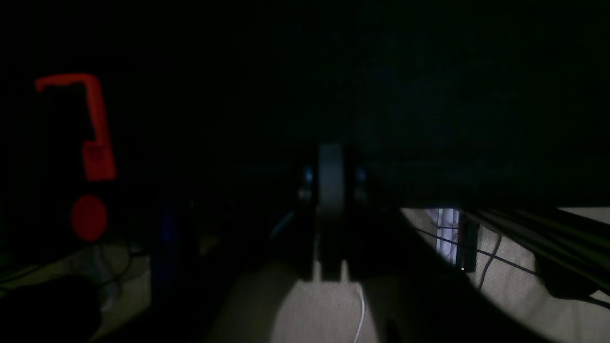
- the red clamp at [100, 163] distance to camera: 0.174 metres
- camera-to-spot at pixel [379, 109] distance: 0.166 metres
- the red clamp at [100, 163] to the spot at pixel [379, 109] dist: 0.149 metres
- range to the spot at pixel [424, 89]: 0.163 metres
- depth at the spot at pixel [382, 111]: 0.166 metres
